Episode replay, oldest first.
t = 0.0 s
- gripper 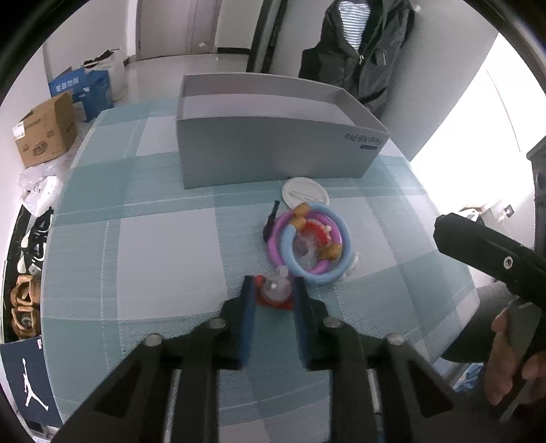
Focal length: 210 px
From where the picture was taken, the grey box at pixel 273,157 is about 6 in away.
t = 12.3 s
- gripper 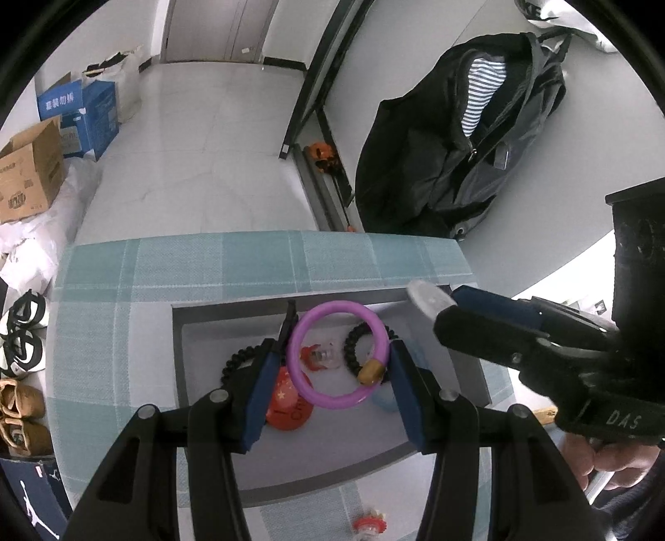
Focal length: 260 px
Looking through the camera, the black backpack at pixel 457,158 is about 11 in away.
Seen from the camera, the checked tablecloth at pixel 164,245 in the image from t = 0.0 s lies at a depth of 5 in.
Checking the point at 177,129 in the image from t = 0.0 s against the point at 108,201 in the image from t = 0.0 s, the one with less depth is the point at 177,129 in the image from t = 0.0 s.
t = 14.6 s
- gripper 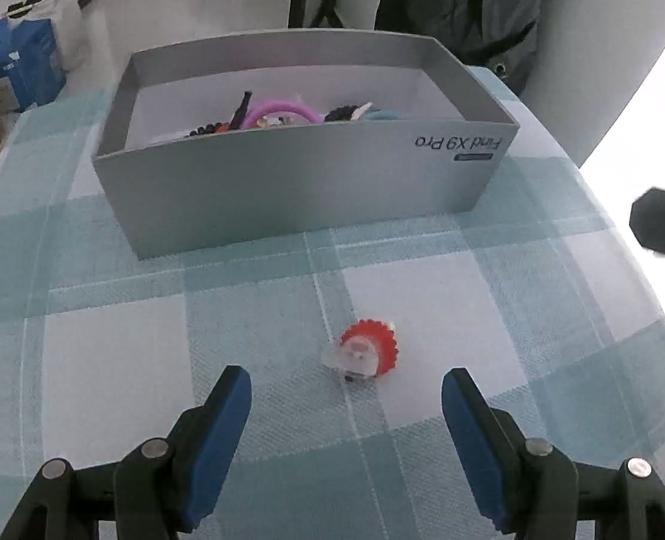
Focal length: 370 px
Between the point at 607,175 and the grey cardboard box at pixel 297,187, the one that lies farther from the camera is the point at 607,175.
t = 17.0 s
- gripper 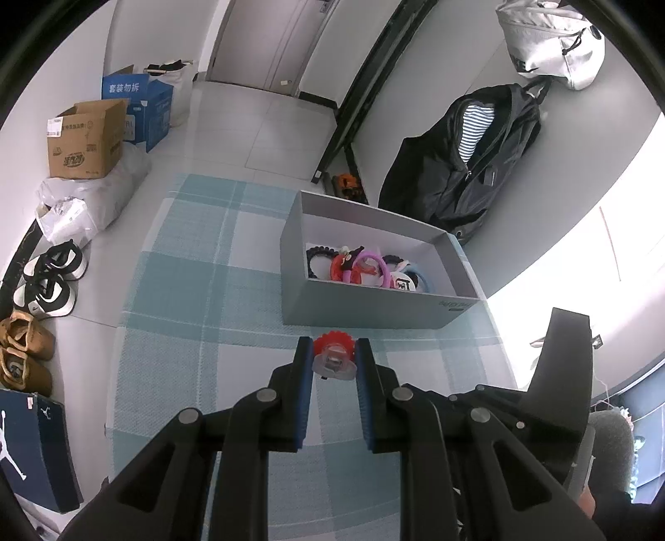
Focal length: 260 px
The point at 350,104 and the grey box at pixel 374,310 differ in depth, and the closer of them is the grey box at pixel 374,310.
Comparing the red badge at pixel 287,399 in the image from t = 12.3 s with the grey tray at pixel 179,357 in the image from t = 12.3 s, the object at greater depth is the red badge.
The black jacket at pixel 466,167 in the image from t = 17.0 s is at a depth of 15 in.
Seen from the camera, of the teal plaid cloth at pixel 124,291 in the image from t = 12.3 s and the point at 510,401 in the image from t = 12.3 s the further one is the point at 510,401 in the image from t = 12.3 s.
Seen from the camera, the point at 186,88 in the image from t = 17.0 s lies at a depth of 34 in.
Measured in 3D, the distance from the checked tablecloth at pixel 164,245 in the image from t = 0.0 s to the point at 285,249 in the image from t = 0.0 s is 3 in.
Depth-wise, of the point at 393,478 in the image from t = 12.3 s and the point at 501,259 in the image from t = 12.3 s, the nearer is the point at 393,478 in the image from t = 12.3 s.
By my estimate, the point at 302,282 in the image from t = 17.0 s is 7 in from the camera.
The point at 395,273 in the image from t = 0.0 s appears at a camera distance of 6 in.
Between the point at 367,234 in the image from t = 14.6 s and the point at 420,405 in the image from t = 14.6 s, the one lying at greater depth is the point at 367,234 in the image from t = 14.6 s.
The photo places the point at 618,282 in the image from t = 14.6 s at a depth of 7 in.
